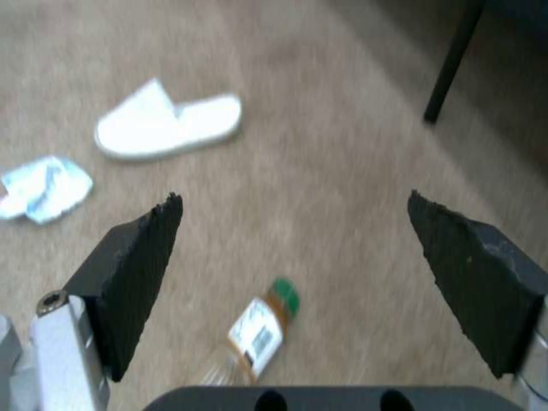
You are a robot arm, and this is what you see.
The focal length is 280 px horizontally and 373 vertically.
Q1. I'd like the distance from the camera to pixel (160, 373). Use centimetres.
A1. 33.9 cm.

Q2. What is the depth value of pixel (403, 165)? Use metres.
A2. 0.507 m.

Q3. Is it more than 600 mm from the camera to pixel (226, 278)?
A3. No.

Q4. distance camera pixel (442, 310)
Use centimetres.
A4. 37.9 cm.

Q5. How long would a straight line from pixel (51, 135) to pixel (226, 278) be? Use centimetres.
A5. 43.4 cm.

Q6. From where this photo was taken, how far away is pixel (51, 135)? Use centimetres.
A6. 54.2 cm.

